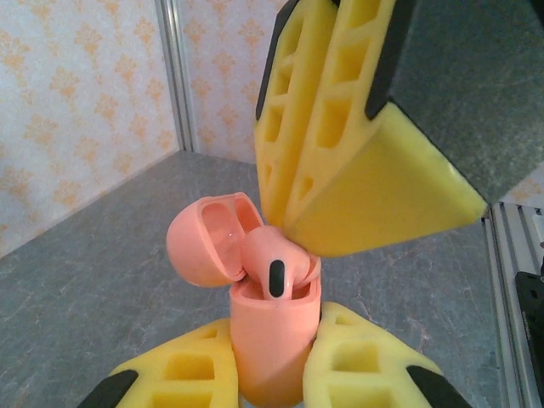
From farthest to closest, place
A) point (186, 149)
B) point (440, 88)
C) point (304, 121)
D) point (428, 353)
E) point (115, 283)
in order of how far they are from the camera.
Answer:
point (186, 149), point (115, 283), point (428, 353), point (304, 121), point (440, 88)

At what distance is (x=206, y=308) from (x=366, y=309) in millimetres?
213

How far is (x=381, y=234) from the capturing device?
72 millimetres

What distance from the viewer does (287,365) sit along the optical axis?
71 millimetres

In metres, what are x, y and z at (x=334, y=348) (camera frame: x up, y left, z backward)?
(-0.029, -0.014, -0.068)

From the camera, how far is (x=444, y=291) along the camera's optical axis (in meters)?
0.465

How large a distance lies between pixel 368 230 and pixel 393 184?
0.55 inches

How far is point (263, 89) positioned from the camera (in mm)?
105

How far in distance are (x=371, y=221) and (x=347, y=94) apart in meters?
0.026

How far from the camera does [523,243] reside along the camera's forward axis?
1.794 feet

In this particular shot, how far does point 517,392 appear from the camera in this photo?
1.150 feet

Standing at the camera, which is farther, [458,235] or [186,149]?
[186,149]

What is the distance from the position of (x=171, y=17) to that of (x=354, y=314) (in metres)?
0.818

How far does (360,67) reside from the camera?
0.068 metres

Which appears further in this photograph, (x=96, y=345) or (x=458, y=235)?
(x=458, y=235)

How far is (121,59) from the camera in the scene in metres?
0.678

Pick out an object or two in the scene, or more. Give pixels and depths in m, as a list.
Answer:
- coral-pink earbud (276, 263): 0.074 m
- coral-pink charging case (272, 336): 0.070 m

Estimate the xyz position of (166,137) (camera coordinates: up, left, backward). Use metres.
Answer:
(0.172, 0.259, -0.848)
